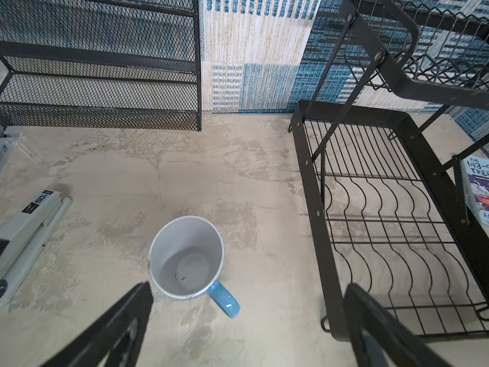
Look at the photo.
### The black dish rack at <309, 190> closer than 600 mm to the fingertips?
Yes.

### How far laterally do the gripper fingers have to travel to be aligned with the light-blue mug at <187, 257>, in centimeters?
Roughly 9.3 cm to the left.

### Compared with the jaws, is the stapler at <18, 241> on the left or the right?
Confirmed: left.

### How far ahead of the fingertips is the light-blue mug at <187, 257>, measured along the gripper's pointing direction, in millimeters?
Around 166 mm forward.

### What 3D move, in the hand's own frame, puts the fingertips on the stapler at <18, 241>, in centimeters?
Move 29.5 cm to the left, 9.9 cm down and 13.9 cm forward.

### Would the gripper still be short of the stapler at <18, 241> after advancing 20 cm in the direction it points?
No.

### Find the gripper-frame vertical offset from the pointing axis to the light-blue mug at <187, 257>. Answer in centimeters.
Go 15.4 cm down.

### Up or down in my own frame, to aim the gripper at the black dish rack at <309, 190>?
Go down.

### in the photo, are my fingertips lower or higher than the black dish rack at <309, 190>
In the photo, the fingertips appear lower than the black dish rack at <309, 190>.

